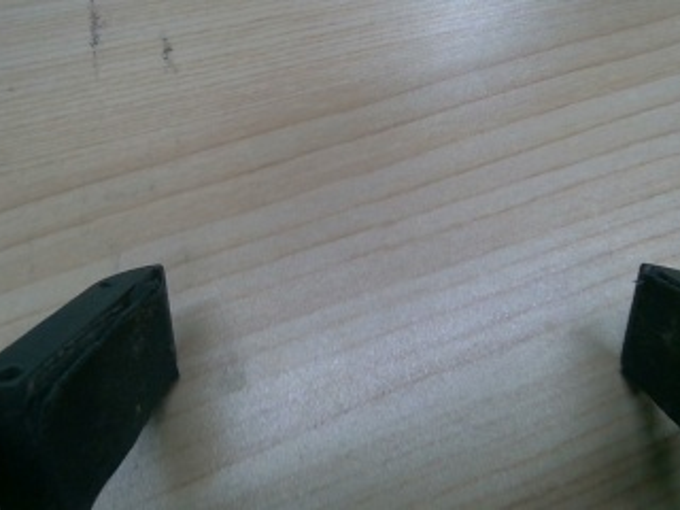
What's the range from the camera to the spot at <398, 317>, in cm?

approx. 10.0 cm

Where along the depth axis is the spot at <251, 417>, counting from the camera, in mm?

approx. 92 mm

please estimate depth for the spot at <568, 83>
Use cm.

approx. 13.0 cm

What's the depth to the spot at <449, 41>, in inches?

approx. 5.4 in

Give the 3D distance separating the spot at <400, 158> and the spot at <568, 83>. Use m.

approx. 0.056 m

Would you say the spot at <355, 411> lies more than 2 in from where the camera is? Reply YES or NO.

YES

